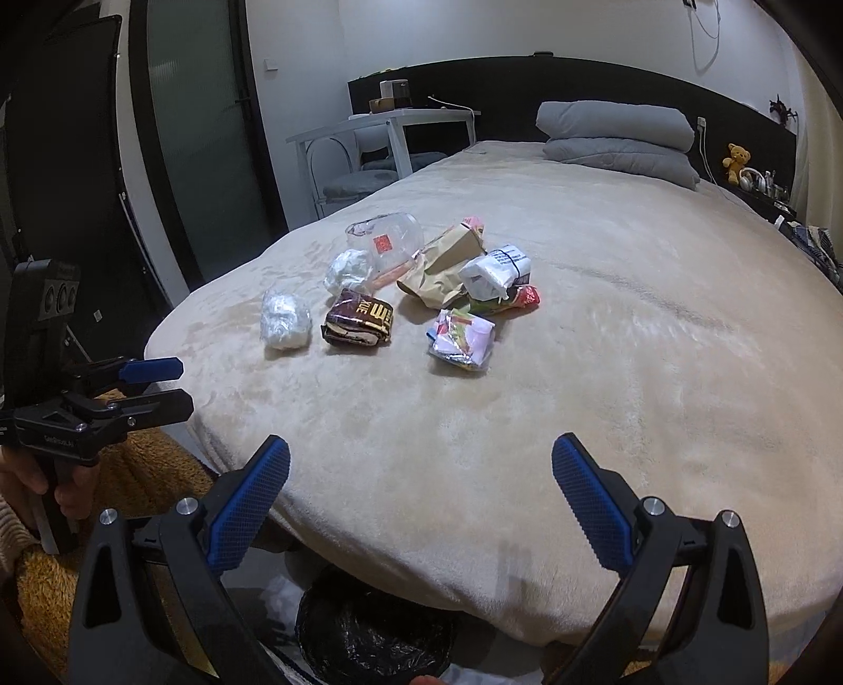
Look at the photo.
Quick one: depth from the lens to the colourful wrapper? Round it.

About 10in from the camera.

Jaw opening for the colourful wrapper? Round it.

2in

